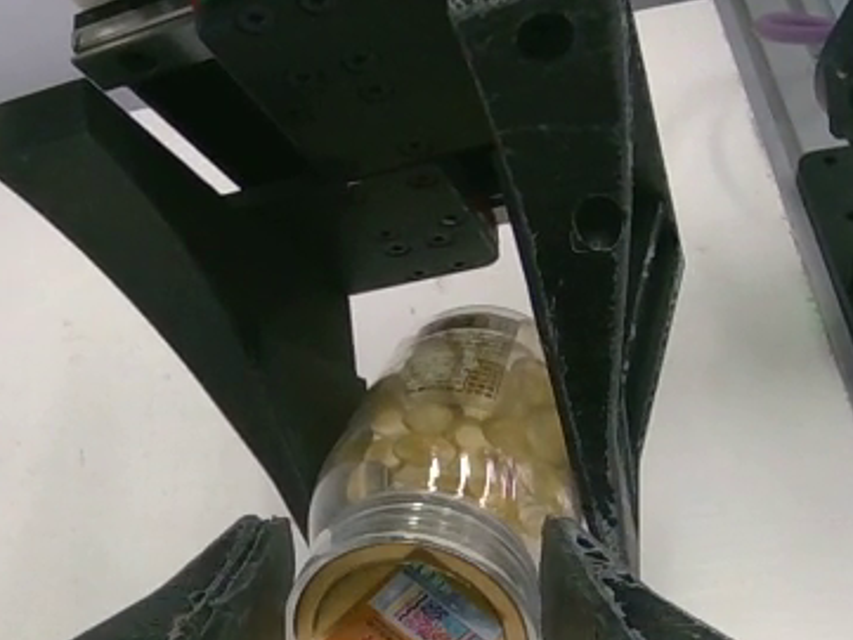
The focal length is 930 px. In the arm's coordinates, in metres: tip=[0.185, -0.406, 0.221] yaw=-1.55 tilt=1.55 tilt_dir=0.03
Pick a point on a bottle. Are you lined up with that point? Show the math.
Bottle: pixel (447, 473)
Where the gripper would land if it went straight down: (415, 541)
Offset right in the picture: about 0.005 m
Offset up in the picture: about 0.014 m
Picture right, in the arm's axes = (cos(yaw), sin(yaw)) = (cos(-1.55), sin(-1.55)) = (0.021, -1.000)
Picture up, in the arm's axes = (-sin(yaw), cos(yaw)) = (1.000, 0.021)
Move = offset right * picture right + offset up * picture up = 0.005 * (0.021, -1.000) + 0.014 * (1.000, 0.021) = (0.014, -0.005) m
New position = tip + move = (0.185, -0.406) + (0.014, -0.005) = (0.199, -0.411) m
Distance to move = sqrt(0.014^2 + (-0.005)^2) = 0.015 m
Lined up (within 0.02 m)? 0.015 < 0.02, so yes
